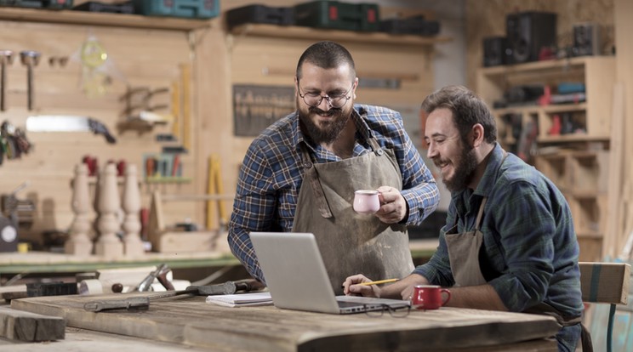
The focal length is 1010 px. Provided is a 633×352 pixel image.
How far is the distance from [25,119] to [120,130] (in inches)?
25.7

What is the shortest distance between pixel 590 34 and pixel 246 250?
4.45 meters

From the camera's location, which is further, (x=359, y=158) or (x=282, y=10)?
(x=282, y=10)

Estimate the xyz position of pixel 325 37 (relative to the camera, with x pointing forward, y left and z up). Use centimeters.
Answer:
(759, -7, 104)

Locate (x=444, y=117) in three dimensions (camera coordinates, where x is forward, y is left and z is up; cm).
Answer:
(289, -37, 17)

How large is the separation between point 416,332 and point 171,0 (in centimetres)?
476

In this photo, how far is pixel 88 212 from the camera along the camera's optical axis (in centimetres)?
617

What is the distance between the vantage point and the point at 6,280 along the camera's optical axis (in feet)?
20.7

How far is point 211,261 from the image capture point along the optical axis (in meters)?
6.12

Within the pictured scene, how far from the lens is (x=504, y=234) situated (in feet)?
8.91

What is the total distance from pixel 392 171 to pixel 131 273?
117 centimetres

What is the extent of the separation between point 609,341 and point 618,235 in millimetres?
3752

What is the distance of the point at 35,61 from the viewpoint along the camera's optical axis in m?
6.54

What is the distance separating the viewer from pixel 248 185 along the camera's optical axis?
357cm

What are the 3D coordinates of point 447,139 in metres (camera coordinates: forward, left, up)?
(2.89, -0.37, 0.10)

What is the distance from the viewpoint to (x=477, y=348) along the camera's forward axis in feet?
7.97

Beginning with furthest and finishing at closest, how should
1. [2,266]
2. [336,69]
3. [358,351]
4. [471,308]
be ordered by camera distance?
1. [2,266]
2. [336,69]
3. [471,308]
4. [358,351]

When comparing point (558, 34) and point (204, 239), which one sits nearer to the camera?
point (204, 239)

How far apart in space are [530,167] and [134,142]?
179 inches

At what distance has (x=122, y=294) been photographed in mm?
3387

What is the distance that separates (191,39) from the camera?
723cm

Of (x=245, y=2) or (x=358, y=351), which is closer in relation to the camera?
(x=358, y=351)

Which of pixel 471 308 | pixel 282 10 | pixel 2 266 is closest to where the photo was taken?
pixel 471 308
